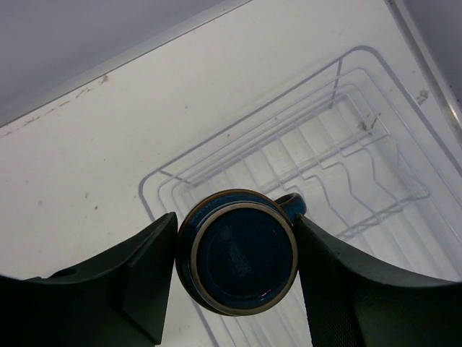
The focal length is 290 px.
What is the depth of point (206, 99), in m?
0.45
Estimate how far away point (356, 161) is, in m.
0.40
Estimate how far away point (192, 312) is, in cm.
42.3
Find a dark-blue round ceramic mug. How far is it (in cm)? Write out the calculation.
Position in the image: (238, 253)
Edge pixels: (230, 314), (246, 190)
Apparent span = sqrt((246 - 230)^2 + (314 - 190)^2) = 125 px
Actual span: about 5.7 cm
Depth = focal length * actual span / apparent span = 290 * 5.7 / 125 = 13.2 cm
